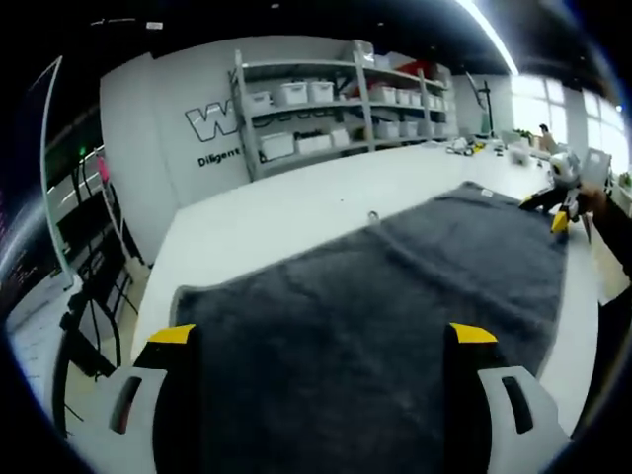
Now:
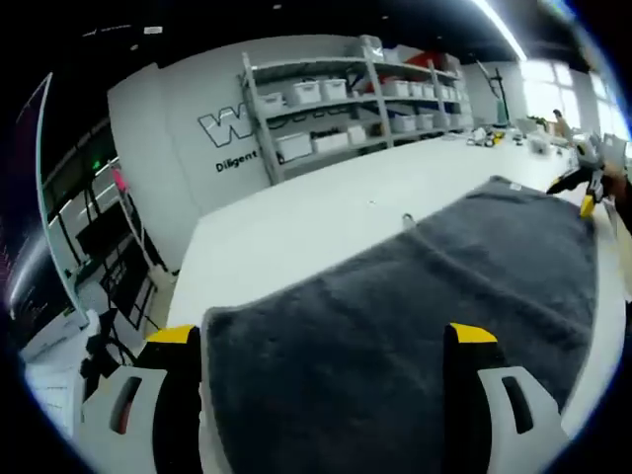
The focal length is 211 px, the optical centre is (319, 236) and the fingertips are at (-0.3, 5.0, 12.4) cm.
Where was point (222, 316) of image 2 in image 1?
[191, 295]
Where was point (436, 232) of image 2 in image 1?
[400, 228]
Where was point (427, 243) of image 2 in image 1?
[387, 237]
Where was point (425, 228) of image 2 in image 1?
[389, 225]
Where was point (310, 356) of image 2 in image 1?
[267, 331]
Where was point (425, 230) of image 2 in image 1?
[388, 226]
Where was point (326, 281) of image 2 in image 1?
[289, 267]
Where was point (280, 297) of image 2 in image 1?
[246, 280]
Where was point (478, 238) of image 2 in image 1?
[442, 236]
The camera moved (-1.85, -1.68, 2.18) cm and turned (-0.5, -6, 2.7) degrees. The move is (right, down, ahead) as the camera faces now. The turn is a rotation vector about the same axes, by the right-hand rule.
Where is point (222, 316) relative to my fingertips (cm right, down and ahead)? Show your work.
In image 1: (191, 295)
Lens distortion: large, but it has little effect on this depth
Without the rotation = (191, 295) rotated by (0.5, 6, -2.7) degrees = (222, 295)
Shift in y = 295 - 316 = -21 px
Pixels from centre = 295 - 236 = 59 px
Depth = (focal length * move down - pixels from centre * move ahead) / shift = (211 * (-1.68) - 59 * 2.18) / (-21) = (-354.48 - 128.62) / (-21) = -483.1 / (-21) = 23.0 cm
Right of the camera: about -12.1 cm
Down from the camera: about 10.0 cm
From the fingertips = (right, down, depth) - fingertips = (-12.1, 10.0, 23.0) - (-0.3, 5.0, 12.4) = (-11.8, 5.0, 10.6) cm
Between the fingers? no
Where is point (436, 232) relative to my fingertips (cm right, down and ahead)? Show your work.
In image 1: (400, 228)
Lens distortion: too large to triangulate
Depth by eye: about 28.0 cm
Right of the camera: about 17.6 cm
Down from the camera: about -0.6 cm
From the fingertips = (right, down, depth) - fingertips = (17.6, -0.6, 28.0) - (-0.3, 5.0, 12.4) = (17.9, -5.6, 15.6) cm
Between the fingers? no
